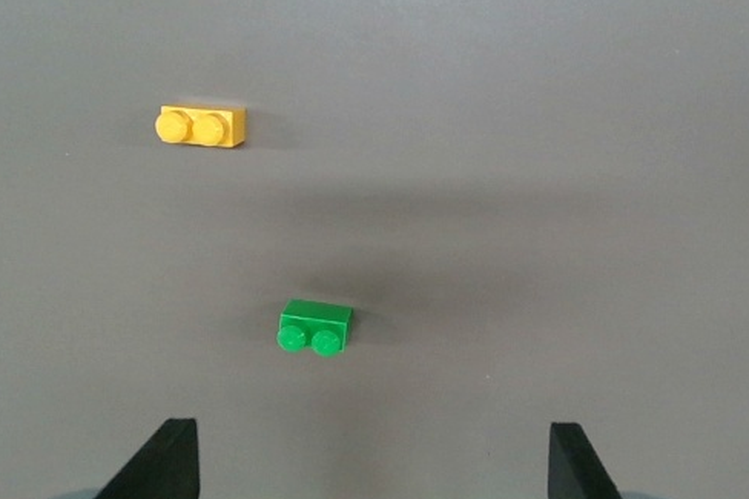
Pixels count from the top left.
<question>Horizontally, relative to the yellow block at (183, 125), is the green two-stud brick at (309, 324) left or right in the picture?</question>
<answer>right</answer>
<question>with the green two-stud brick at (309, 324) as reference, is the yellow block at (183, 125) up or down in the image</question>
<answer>up</answer>
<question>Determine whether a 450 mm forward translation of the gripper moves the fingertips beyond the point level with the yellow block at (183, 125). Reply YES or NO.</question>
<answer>YES</answer>
